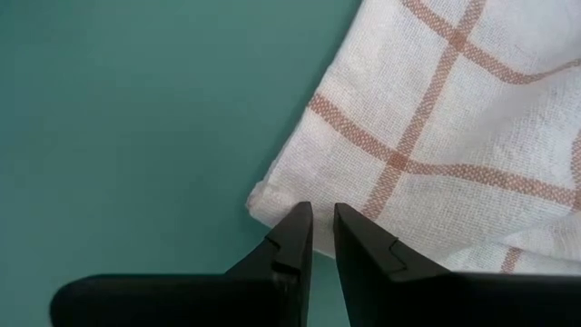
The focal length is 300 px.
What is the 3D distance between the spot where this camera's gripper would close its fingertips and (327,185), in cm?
1.4

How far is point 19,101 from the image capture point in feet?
0.36

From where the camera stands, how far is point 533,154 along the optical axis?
11.1 centimetres

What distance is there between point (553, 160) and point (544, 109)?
0.02 metres

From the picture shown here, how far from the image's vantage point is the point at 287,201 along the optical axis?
0.12 metres

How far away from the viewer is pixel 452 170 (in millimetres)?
117

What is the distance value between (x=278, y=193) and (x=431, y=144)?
0.07 m

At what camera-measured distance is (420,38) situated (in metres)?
0.12

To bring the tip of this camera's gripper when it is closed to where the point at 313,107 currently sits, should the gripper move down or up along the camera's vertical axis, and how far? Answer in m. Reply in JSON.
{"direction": "up", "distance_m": 0.041}

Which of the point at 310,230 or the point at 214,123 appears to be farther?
the point at 214,123

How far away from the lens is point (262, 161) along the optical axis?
0.406 ft

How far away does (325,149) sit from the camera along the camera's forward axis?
0.12 m

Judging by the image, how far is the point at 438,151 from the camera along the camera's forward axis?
0.12 metres

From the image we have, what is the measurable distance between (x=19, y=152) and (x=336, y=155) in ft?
0.40

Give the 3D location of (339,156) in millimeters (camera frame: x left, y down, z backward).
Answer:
(-19, -3, -118)

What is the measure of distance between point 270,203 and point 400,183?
5.4 cm

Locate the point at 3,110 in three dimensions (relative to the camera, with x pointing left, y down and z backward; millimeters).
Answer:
(109, -20, -109)

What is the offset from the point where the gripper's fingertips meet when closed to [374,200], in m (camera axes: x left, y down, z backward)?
(-0.023, -0.004, -0.011)

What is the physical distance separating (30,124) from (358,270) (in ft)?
0.43

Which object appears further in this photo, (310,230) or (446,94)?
(446,94)

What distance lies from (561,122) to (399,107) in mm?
60

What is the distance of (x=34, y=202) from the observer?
4.40 inches

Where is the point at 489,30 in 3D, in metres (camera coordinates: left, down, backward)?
(-0.084, -0.057, -0.124)

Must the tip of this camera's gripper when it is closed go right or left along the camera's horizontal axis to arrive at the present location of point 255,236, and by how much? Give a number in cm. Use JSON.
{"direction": "left", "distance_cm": 2.6}
